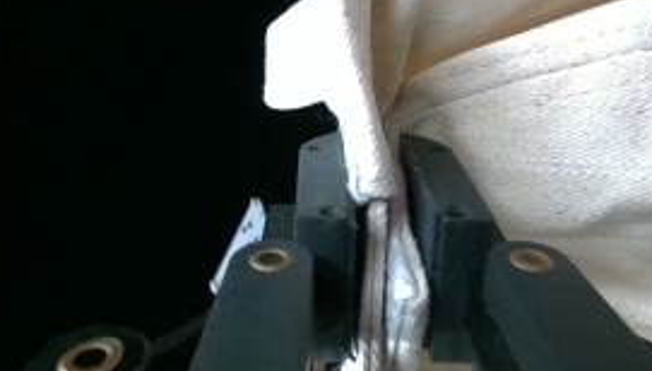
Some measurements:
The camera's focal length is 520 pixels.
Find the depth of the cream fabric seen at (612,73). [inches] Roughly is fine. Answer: 6
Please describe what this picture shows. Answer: The picture shows a dark two-jawed gripper pinching a folded piece of cream-coloured fabric against a largely black background.
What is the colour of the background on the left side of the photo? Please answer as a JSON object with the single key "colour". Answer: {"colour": "black"}
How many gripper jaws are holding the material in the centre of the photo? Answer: Two jaws.
